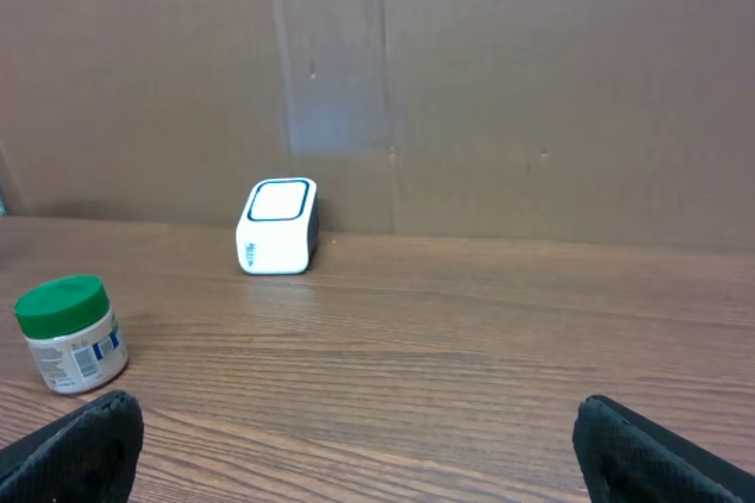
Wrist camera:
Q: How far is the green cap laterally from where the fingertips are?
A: Around 9.6in to the left.
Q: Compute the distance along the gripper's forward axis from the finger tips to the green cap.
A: 9.5in in the pointing direction.
